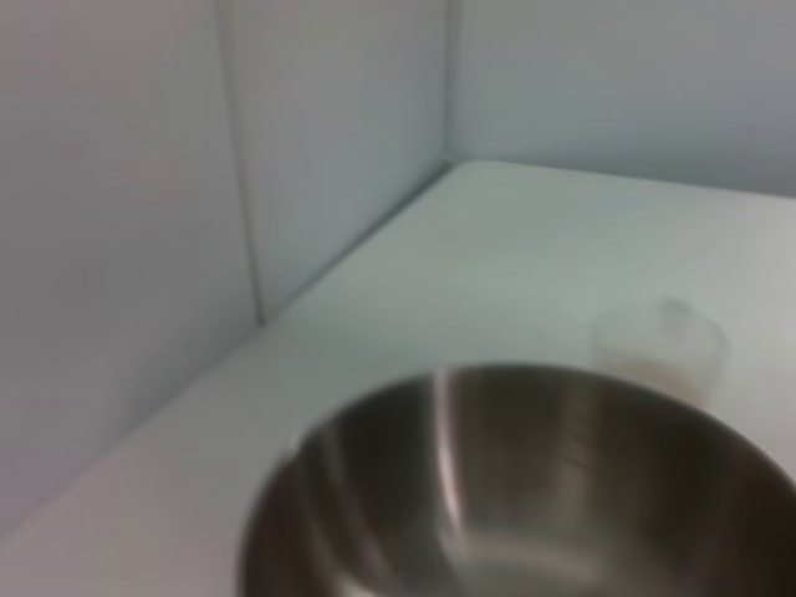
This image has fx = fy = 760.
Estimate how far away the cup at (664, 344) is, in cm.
51.3
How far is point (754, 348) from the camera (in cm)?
52.5
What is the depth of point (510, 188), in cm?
78.7
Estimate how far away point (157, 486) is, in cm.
44.0
